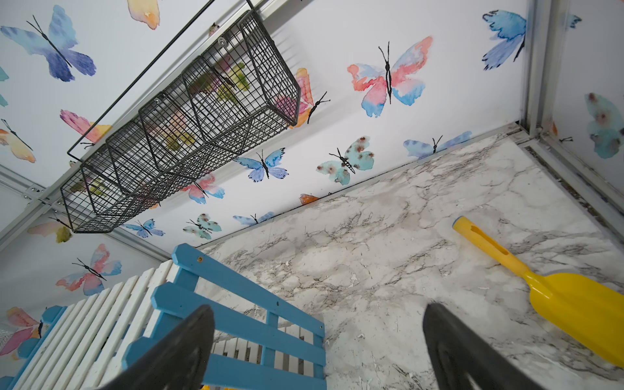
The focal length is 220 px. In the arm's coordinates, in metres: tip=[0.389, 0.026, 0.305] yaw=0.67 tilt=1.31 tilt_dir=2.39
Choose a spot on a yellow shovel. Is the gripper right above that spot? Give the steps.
Yellow shovel: at (570, 299)
Spot straight below the gripper: below the image
Gap right in the image ≈ 0.185 m
Gap up in the image ≈ 0.074 m
Image right, in the arm's axes = (cos(yaw), sin(yaw)) = (cos(0.67), sin(0.67)) = (0.784, 0.621)
Image up, in the arm's axes = (-sin(yaw), cos(yaw)) = (-0.621, 0.784)
Move = gap right * image right + gap up * image up = 0.185 * (0.784, 0.621) + 0.074 * (-0.621, 0.784) = (0.099, 0.173) m
Target = tip + move = (0.389, 0.026) + (0.099, 0.173) = (0.488, 0.199) m
Distance to move = sqrt(0.099^2 + 0.173^2) = 0.199 m
Lined up (within 0.02 m)? 0.199 >= 0.02, so no
